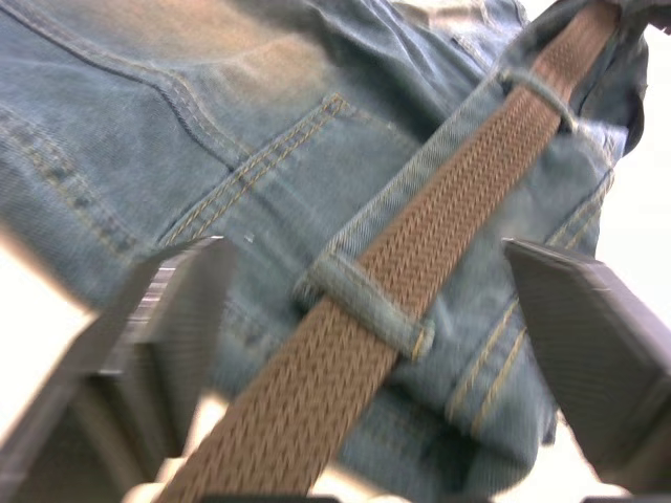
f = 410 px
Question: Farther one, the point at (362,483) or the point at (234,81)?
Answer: point at (234,81)

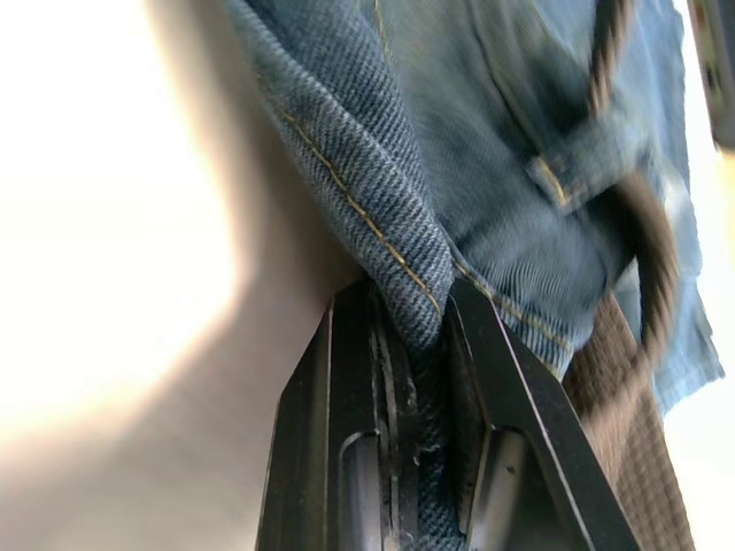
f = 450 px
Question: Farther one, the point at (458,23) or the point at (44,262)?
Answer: point at (458,23)

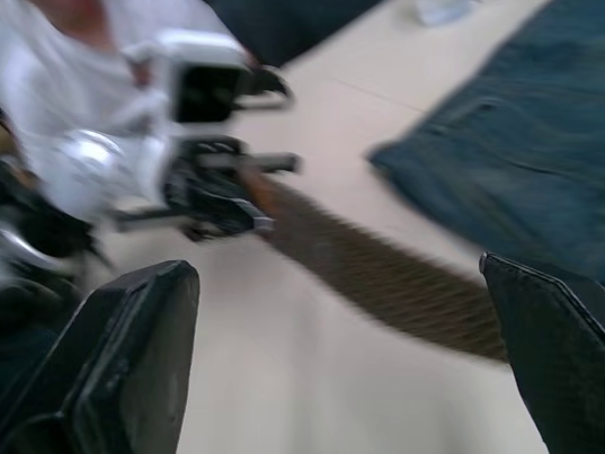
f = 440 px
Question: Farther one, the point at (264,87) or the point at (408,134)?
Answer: point at (408,134)

